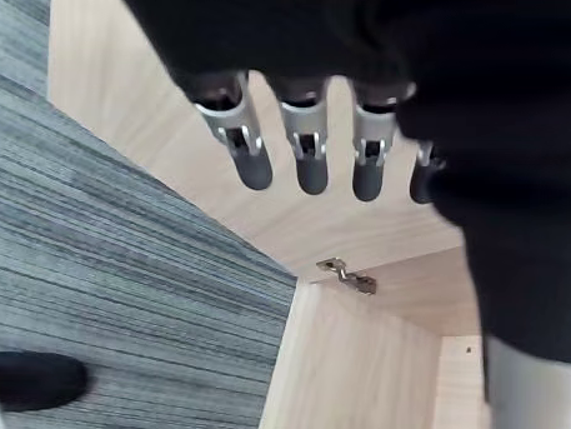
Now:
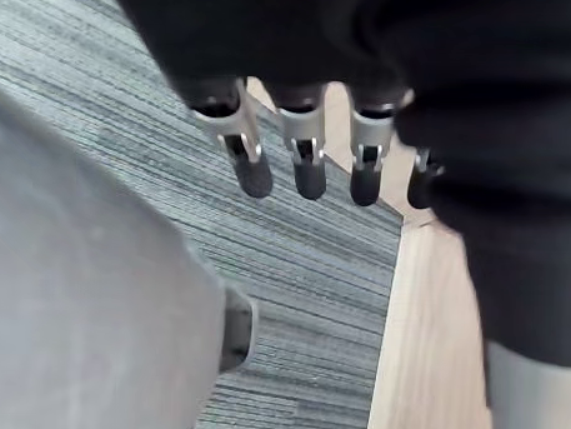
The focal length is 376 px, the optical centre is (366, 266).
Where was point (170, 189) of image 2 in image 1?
[49, 253]
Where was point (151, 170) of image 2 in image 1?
[30, 235]
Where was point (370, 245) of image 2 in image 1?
[262, 298]
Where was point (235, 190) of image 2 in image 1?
[120, 251]
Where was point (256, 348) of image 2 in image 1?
[133, 405]
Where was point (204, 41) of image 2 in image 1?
on the gripper
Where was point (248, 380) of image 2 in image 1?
out of view
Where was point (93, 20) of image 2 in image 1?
out of view
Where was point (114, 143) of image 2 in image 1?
out of view
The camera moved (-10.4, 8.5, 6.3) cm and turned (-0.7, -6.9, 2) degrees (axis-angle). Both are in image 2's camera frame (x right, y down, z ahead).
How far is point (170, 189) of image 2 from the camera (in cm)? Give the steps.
In image 1: (49, 253)
Lens distortion: small
With the camera's turn undone = (49, 253) rotated by (0.7, 6.9, -2) degrees = (119, 259)
Shift in y = 259 − 189 = 70 px
Pixels from centre = 259 − 266 = -7 px
Depth = (focal length × move down − pixels from centre × move ahead) ÷ shift = (376 × 8.5 − (-7) × 6.3) ÷ 70 = (3196 − (-44.1)) ÷ 70 = 3240.1 ÷ 70 = 46.3 cm
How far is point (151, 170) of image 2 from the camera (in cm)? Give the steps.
In image 1: (30, 235)
Lens distortion: small
With the camera's turn undone = (30, 235) rotated by (0.7, 6.9, -2) degrees = (103, 243)
Shift in y = 243 − 170 = 73 px
Pixels from centre = 243 − 266 = -23 px
Depth = (focal length × move down − pixels from centre × move ahead) ÷ shift = (376 × 8.5 − (-23) × 6.3) ÷ 73 = (3196 − (-144.9)) ÷ 73 = 3340.9 ÷ 73 = 45.8 cm
